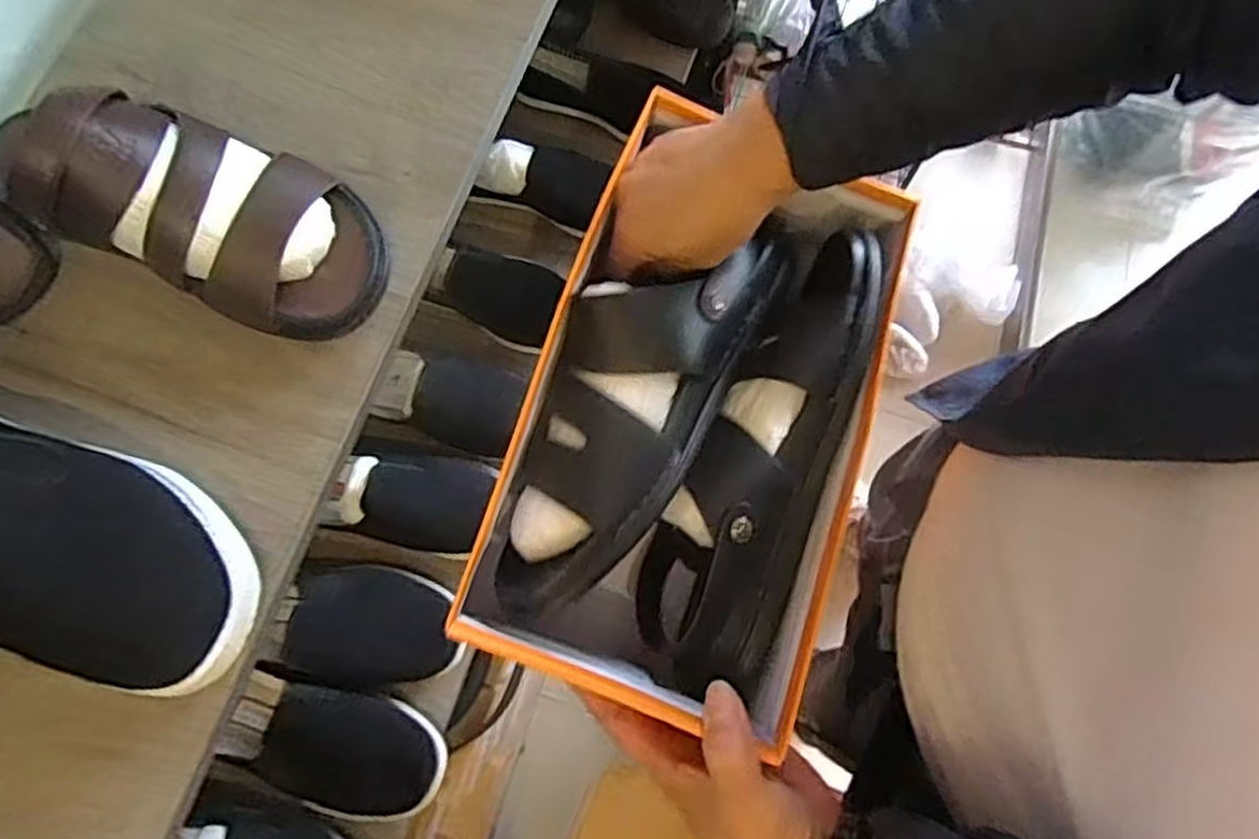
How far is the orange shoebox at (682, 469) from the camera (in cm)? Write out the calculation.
Edges: (874, 178), (685, 734)
Physical size ~ 34.2 cm
Size in the image = sqrt((874 - 685)**2 + (734 - 178)**2) = 587 px
Focal length ~ 760 px
Depth = focal length * physical size / size in the image = 760 * 34.2 / 587 = 44.3 cm
